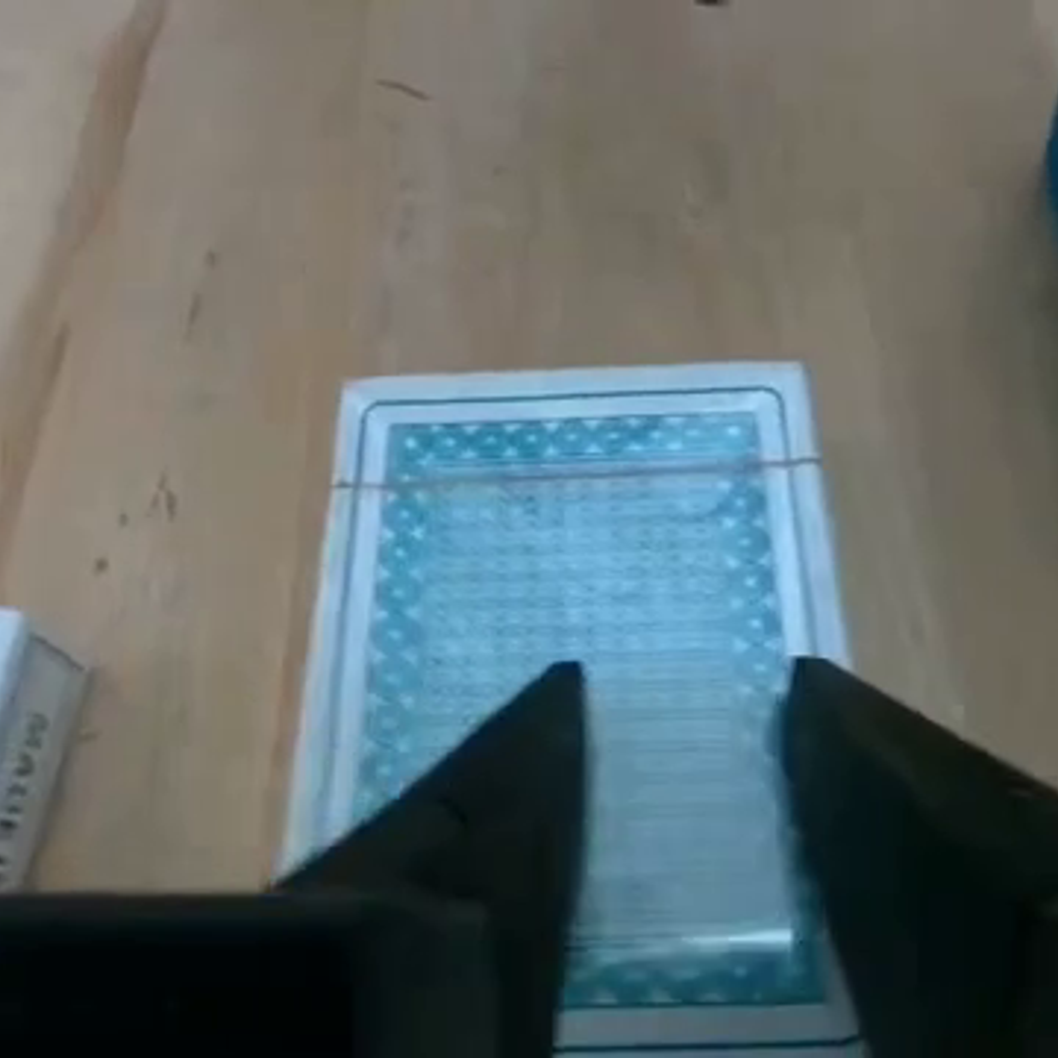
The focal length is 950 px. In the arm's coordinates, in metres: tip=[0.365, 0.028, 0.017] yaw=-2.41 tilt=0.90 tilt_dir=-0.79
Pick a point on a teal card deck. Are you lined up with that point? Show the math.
Teal card deck: pixel (577, 518)
Going straight down, the gripper lands at: (682, 728)
Error right in the image ~ -0.014 m
Error up in the image ~ 0.031 m
Image right, in the arm's axes = (cos(yaw), sin(yaw)) = (cos(-2.41), sin(-2.41)) = (-0.744, -0.668)
Image up, in the arm's axes = (-sin(yaw), cos(yaw)) = (0.668, -0.744)
Move = error right * image right + error up * image up = -0.014 * (-0.744, -0.668) + 0.031 * (0.668, -0.744) = (0.031, -0.014) m
Goal = tip + move = (0.365, 0.028) + (0.031, -0.014) = (0.396, 0.014) m
Length of the move = sqrt(0.031**2 + (-0.014)**2) = 0.034 m
Lined up (within 0.02 m)? 0.034 >= 0.02, so no
